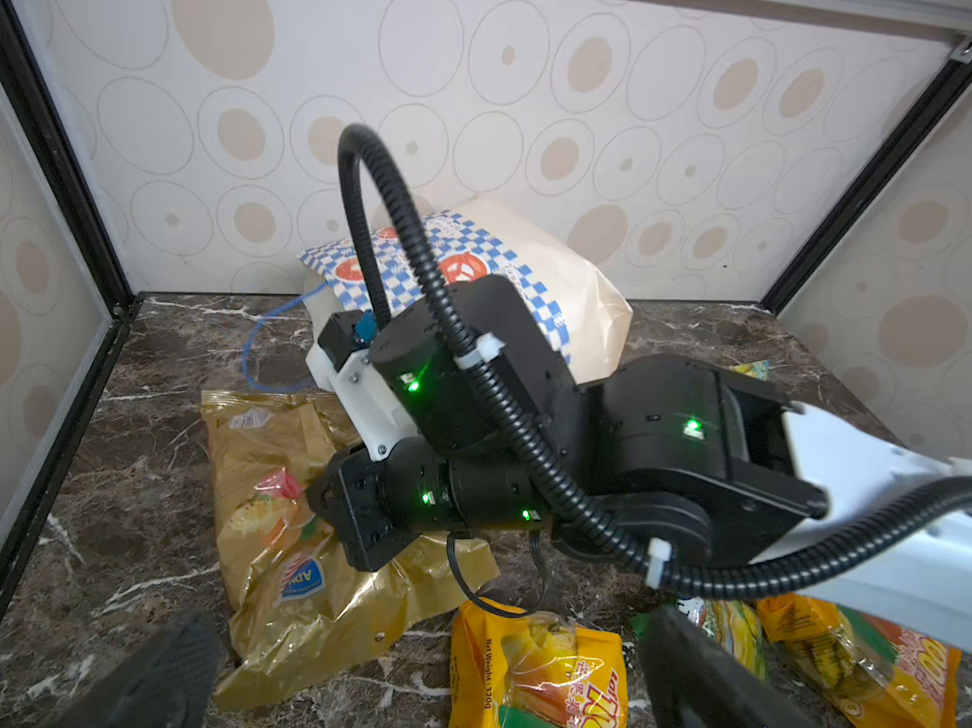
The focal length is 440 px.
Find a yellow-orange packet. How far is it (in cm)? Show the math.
Location: (538, 675)
Endpoints: (451, 688), (627, 705)
Apparent size = sqrt((627 - 451)^2 + (705 - 688)^2) = 177 px
Actual size ≈ 13.2 cm
Distance from the camera = focal length * actual size / apparent size = 440 * 13.2 / 177 = 32.8 cm
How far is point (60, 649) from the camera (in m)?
0.357
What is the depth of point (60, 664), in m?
0.351
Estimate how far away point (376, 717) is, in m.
0.353
